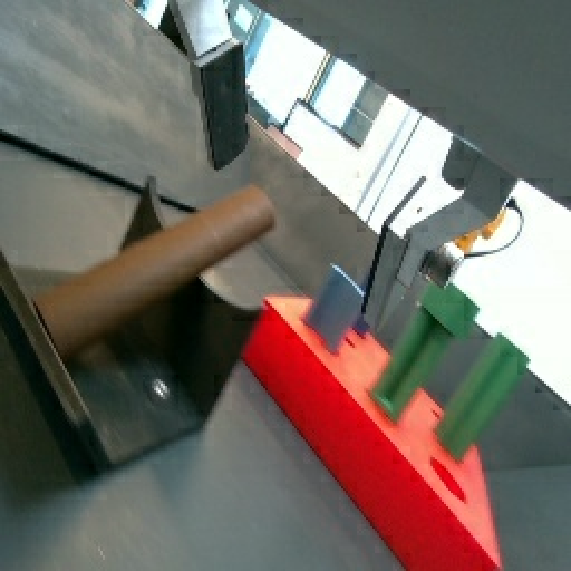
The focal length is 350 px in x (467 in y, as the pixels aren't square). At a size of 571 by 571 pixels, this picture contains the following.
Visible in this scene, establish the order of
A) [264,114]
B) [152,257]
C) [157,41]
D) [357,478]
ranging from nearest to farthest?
[152,257] < [357,478] < [157,41] < [264,114]

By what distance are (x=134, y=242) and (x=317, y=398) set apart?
173 millimetres

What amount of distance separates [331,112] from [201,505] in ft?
12.24

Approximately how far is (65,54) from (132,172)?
0.12m

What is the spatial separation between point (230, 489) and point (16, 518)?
107mm

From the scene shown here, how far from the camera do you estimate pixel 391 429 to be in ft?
0.93

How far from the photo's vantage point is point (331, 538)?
0.23m

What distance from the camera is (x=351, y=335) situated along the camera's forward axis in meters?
0.42

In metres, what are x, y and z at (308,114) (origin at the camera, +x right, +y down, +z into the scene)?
(0.206, -0.886, 2.403)

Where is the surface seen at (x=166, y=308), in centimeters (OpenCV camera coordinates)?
(-7.8, 1.2, 24.1)

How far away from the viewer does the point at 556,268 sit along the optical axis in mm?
594

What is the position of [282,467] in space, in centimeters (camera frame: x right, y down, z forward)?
(0.2, 9.9, 25.1)

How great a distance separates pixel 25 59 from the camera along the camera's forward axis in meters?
0.35

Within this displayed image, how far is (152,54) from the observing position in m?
0.51

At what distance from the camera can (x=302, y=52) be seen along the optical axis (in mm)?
3754

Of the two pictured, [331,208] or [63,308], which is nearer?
[63,308]

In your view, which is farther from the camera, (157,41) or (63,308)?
(157,41)

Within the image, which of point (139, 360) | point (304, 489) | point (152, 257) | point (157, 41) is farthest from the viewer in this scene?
point (157, 41)

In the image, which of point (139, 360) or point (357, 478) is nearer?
point (139, 360)

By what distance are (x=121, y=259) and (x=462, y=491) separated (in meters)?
0.30

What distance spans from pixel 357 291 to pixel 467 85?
0.873 feet

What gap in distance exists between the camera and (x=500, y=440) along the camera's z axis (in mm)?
510

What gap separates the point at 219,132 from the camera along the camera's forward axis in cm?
15.2
